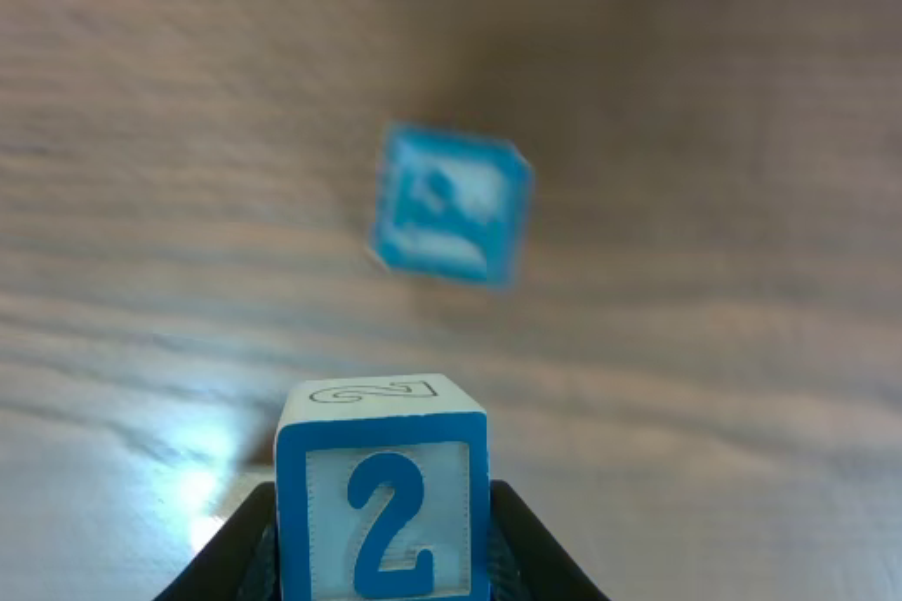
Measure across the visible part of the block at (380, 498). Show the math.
Real size ≈ 2.9 cm
Opposite edges: (276, 504), (488, 492)
Size in the image = sqrt((488 - 276)^2 + (504 - 492)^2) = 212 px
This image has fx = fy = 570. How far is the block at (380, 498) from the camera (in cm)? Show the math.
Depth = focal length * real size / size in the image = 570 * 2.9 / 212 = 7.8 cm
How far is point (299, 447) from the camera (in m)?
0.077
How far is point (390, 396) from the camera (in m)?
0.090
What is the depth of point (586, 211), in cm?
15.3
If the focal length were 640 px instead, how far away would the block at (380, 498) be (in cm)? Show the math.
Depth = focal length * real size / size in the image = 640 * 2.9 / 212 = 8.8 cm
